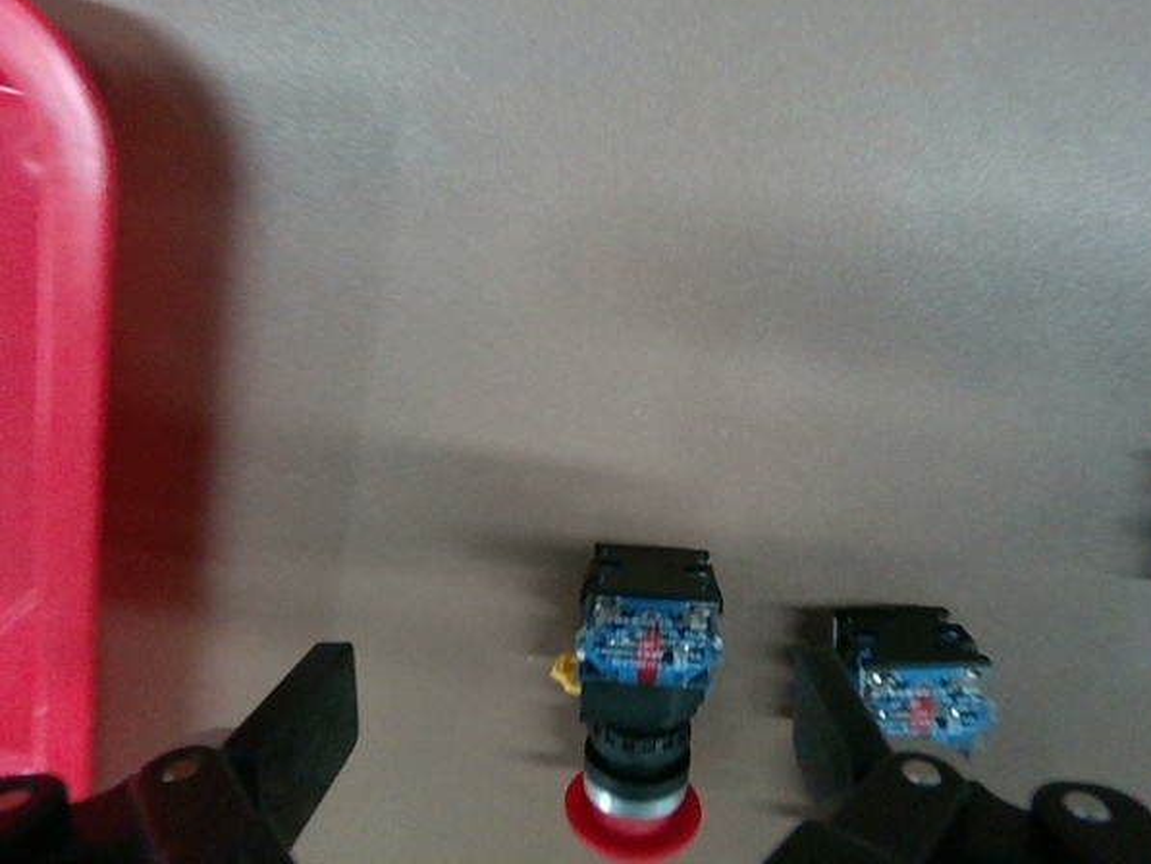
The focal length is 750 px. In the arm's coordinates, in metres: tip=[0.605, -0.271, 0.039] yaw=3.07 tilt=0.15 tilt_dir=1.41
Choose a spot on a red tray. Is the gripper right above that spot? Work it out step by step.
Red tray: pixel (53, 130)
Spot straight below the gripper: (582, 638)
Offset right in the picture ≈ -0.103 m
Offset up in the picture ≈ 0.120 m
Picture right, in the arm's axes = (cos(yaw), sin(yaw)) = (cos(3.07), sin(3.07)) = (-0.997, 0.072)
Picture up, in the arm's axes = (-sin(yaw), cos(yaw)) = (-0.072, -0.997)
Move = offset right * picture right + offset up * picture up = -0.103 * (-0.997, 0.072) + 0.120 * (-0.072, -0.997) = (0.094, -0.127) m
Goal = tip + move = (0.605, -0.271) + (0.094, -0.127) = (0.699, -0.398) m
Length of the move = sqrt(0.094^2 + (-0.127)^2) = 0.158 m
Lined up (within 0.02 m)? 0.158 >= 0.02, so no
